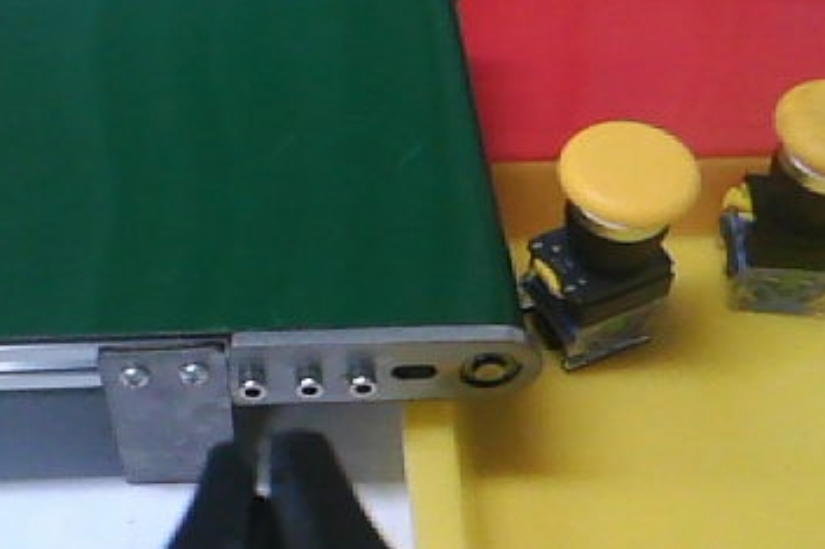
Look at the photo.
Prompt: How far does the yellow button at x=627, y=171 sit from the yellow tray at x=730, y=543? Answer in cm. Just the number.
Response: 10.9

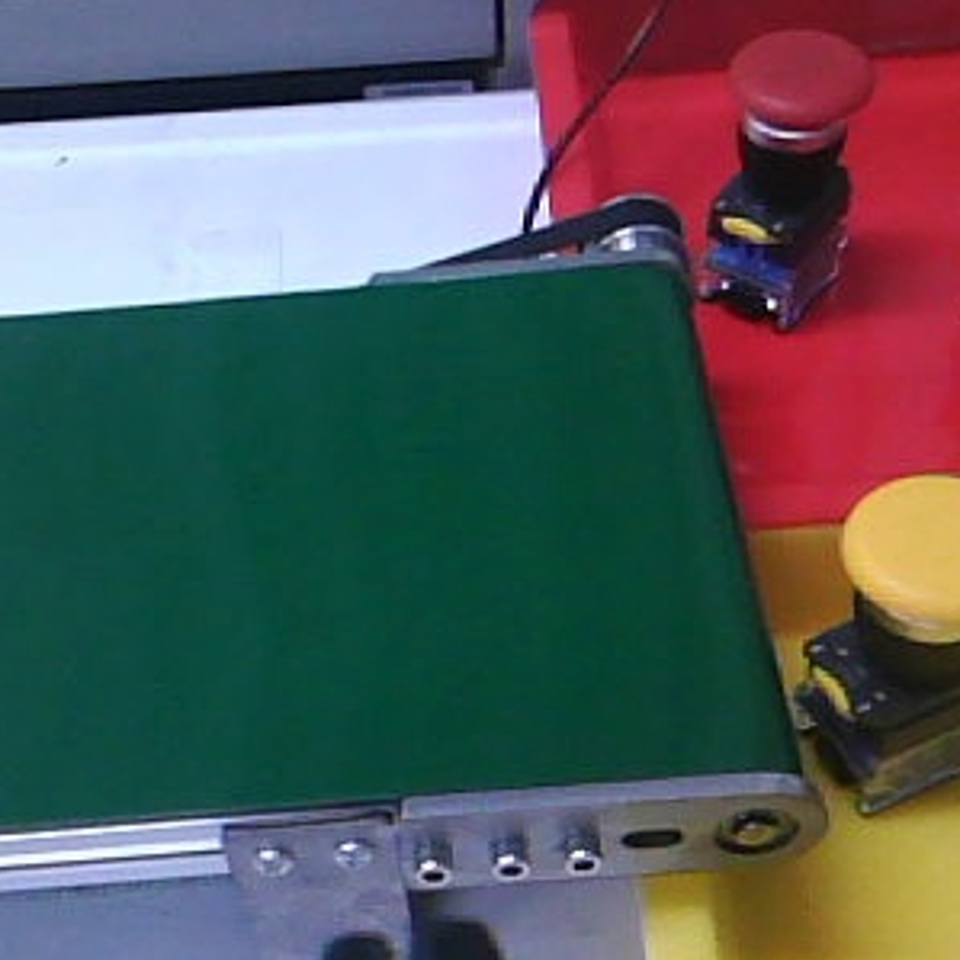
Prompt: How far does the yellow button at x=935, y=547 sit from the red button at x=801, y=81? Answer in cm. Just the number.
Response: 16.2

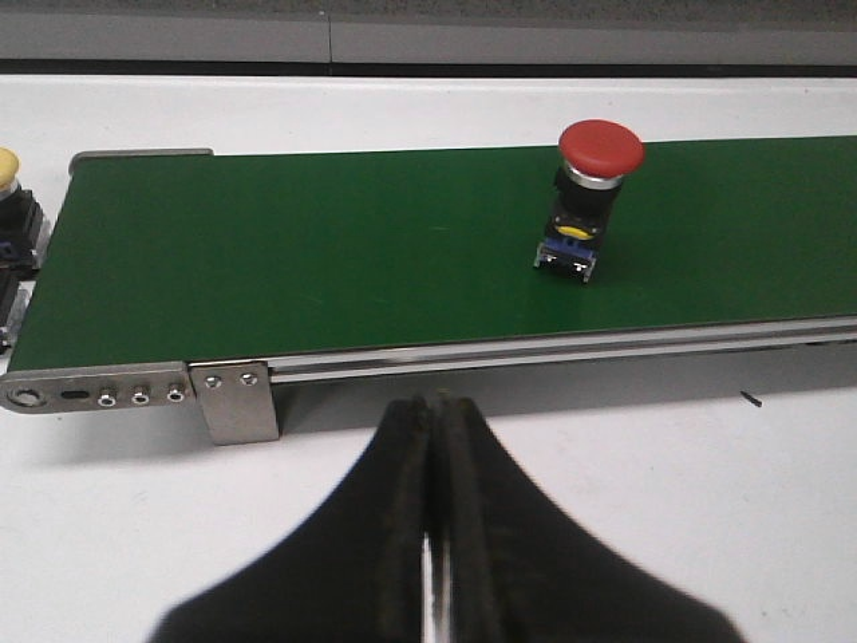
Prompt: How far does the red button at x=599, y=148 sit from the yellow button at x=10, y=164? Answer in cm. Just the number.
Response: 31.6

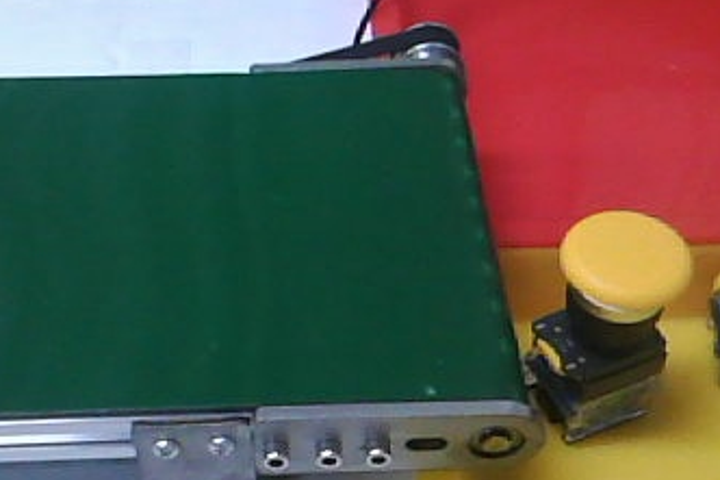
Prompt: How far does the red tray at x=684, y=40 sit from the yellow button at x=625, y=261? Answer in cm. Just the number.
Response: 24.1

